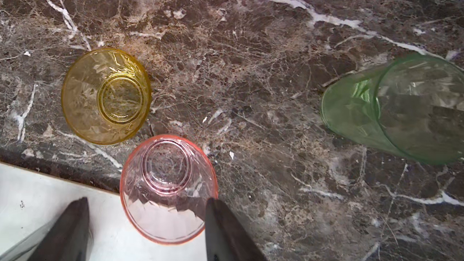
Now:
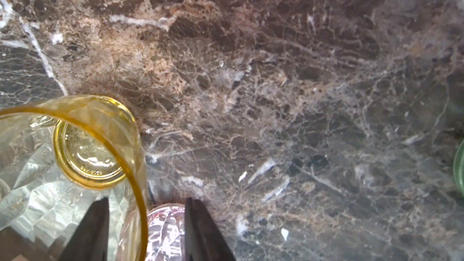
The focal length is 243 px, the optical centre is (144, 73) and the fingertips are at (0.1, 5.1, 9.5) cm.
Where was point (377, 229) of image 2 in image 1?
[284, 150]
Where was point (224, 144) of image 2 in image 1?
[193, 101]
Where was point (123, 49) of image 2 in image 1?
[137, 49]
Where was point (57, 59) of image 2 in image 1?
[100, 55]
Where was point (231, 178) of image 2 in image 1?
[198, 121]
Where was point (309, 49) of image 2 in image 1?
[235, 47]
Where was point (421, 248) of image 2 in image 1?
[311, 161]
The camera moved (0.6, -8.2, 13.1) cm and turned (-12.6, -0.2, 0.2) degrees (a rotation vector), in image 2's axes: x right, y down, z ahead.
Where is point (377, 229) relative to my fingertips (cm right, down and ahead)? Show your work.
In image 1: (284, 150)
Lens distortion: small
Without the rotation = (284, 150) rotated by (12.6, 0.2, -0.2) degrees = (279, 94)
Shift in y = 94 - 229 = -135 px
Pixels from centre = 94 - 73 = 21 px
Depth = (focal length × move down - pixels from centre × move ahead) / shift = (243 × (-8.2) - 21 × 13.1) / (-135) = (-1992.6 - 275.1) / (-135) = -2267.7 / (-135) = 16.8 cm
Right of the camera ≈ 16.2 cm
Down from the camera ≈ 10.1 cm
From the fingertips = (right, down, depth) - fingertips = (16.2, 10.1, 16.8) - (0.1, 5.1, 9.5) = (16.1, 5.0, 7.3) cm
Is that point where the fingertips would close? no
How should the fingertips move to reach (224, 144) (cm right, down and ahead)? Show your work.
In image 1: (193, 101)
Lens distortion: small
Without the rotation = (193, 101) rotated by (12.6, 0.2, -0.2) degrees = (194, 47)
Shift in y = 47 - 144 = -97 px
Pixels from centre = 47 - 73 = -26 px
Depth = (focal length × move down - pixels from centre × move ahead) / shift = (243 × (-8.2) - (-26) × 13.1) / (-97) = (-1992.6 - (-340.6)) / (-97) = -1652 / (-97) = 17.0 cm
Right of the camera ≈ 5.6 cm
Down from the camera ≈ 4.7 cm
From the fingertips = (right, down, depth) - fingertips = (5.6, 4.7, 17.0) - (0.1, 5.1, 9.5) = (5.5, -0.4, 7.5) cm
Is that point where the fingertips would close? no
